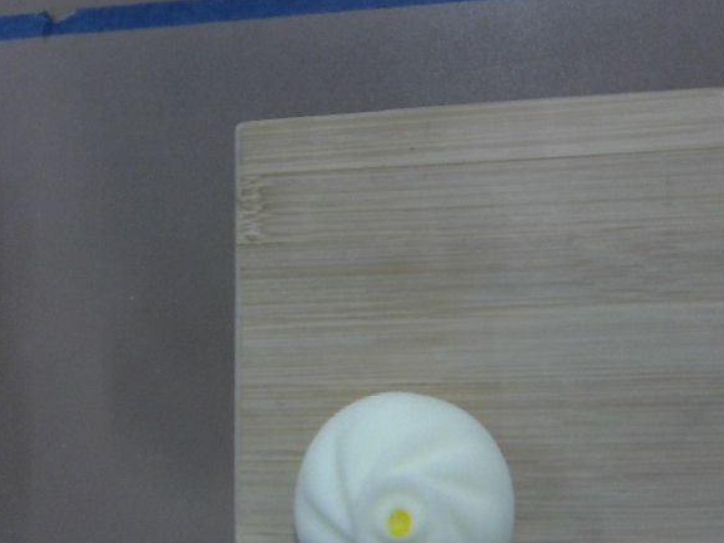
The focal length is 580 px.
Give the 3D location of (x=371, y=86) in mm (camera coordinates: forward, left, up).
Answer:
(204, -3, 65)

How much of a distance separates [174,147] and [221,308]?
6.1cm

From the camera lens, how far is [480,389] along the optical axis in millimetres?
179

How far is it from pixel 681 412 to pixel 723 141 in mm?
85

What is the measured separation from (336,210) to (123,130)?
8.8 cm

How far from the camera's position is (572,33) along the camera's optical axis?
197 mm

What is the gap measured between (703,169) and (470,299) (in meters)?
0.082

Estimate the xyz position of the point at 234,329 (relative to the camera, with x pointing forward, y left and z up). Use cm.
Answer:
(19.9, 4.4, -2.0)

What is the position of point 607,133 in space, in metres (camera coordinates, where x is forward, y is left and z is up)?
(0.183, -0.078, 0.044)

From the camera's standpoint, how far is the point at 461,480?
149mm

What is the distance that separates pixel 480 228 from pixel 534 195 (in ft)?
0.065

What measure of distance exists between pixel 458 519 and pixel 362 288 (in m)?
0.074

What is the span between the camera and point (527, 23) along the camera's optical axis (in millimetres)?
200

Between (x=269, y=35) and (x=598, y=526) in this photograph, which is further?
(x=269, y=35)

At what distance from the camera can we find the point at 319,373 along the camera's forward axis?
0.185m

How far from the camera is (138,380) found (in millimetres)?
202

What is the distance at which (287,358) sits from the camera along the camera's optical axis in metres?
0.187

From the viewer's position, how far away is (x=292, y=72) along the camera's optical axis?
0.684 feet

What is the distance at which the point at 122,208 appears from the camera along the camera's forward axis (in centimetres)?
21.1

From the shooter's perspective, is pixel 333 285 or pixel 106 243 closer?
pixel 333 285

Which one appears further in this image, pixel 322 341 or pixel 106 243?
pixel 106 243
